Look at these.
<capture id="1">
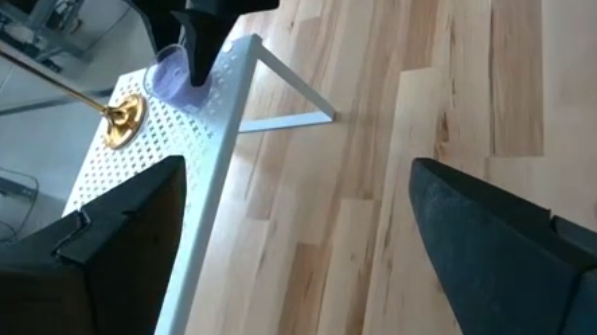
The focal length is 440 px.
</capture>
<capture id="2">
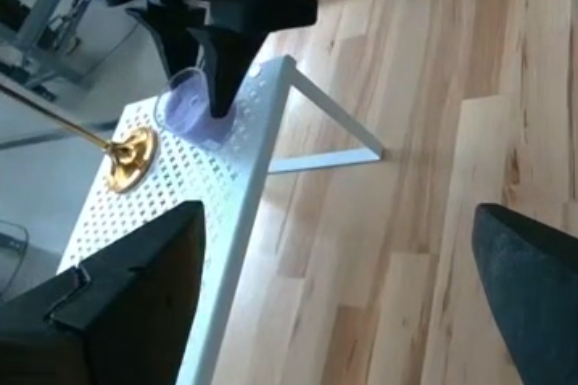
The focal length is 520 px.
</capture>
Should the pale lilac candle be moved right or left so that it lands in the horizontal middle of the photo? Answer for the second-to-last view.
Right.
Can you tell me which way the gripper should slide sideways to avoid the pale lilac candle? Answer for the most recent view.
Right.
